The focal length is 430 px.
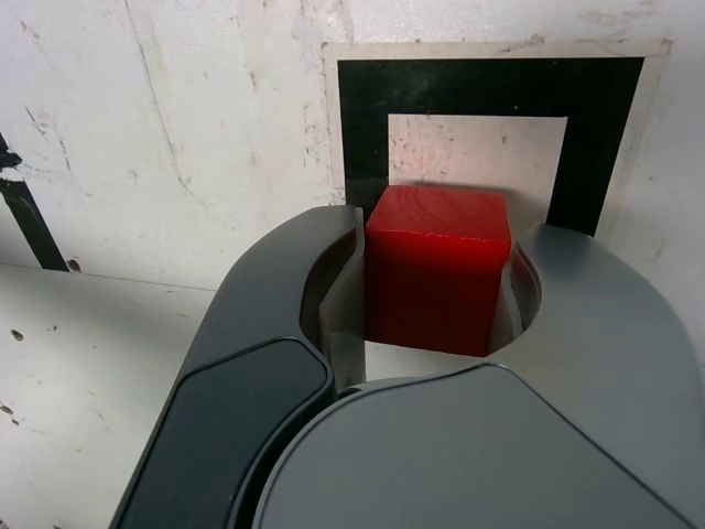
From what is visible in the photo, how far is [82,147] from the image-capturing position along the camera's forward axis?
19.8 centimetres

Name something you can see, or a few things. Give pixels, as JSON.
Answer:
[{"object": "red cube", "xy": [437, 266]}]

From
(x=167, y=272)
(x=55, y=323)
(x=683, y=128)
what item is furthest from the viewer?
(x=55, y=323)

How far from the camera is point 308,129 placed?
0.168 meters

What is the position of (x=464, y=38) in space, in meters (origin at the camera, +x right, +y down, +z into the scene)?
(0.037, -0.073, 0.138)

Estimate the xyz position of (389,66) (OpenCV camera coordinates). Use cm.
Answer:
(1.4, -6.9, 14.8)

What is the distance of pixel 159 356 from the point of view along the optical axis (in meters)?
0.274

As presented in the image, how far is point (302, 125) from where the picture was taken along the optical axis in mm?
167

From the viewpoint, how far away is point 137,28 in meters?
0.162

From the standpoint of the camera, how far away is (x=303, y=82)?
15.8 cm

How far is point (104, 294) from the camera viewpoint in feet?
0.831

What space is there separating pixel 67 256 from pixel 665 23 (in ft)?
0.937

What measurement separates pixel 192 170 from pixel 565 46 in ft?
0.496

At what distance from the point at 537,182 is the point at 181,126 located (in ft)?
0.474

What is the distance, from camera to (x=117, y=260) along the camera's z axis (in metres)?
0.234

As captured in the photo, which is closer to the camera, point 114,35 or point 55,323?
point 114,35

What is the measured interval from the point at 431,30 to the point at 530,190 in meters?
0.067

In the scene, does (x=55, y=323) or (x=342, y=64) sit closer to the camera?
(x=342, y=64)
